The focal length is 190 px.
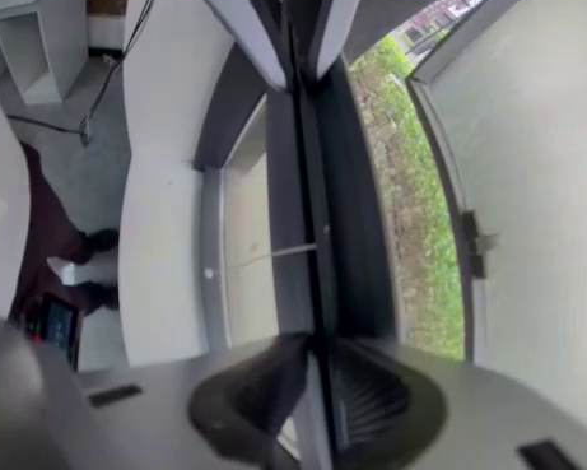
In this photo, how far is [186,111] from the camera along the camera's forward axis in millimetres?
507

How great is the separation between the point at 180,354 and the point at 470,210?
3.122 feet

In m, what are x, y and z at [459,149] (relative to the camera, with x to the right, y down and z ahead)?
(0.313, -0.170, 0.272)

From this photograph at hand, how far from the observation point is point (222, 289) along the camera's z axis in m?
0.686

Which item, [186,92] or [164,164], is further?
[164,164]

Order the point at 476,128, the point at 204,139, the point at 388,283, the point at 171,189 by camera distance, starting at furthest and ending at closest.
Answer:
the point at 171,189
the point at 204,139
the point at 476,128
the point at 388,283

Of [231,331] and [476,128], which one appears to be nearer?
[476,128]

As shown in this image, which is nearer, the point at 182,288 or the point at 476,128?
the point at 476,128

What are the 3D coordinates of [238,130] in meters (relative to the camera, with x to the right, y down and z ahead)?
(-0.183, -0.337, 0.578)

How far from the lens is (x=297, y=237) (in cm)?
12.6

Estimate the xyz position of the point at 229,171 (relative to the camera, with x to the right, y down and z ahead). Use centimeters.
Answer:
(-27.6, -27.2, 79.7)

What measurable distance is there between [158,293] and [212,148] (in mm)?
565

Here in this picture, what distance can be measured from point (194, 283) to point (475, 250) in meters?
0.821

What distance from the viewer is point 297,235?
126mm

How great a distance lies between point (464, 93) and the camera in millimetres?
241

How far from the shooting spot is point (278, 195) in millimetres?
145

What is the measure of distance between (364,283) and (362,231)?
0.030 metres

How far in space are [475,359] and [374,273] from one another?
0.345m

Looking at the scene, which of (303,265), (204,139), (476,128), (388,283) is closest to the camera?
(388,283)

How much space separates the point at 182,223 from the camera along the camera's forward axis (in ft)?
2.389

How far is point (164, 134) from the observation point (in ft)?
1.931

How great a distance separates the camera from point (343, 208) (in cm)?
11.5
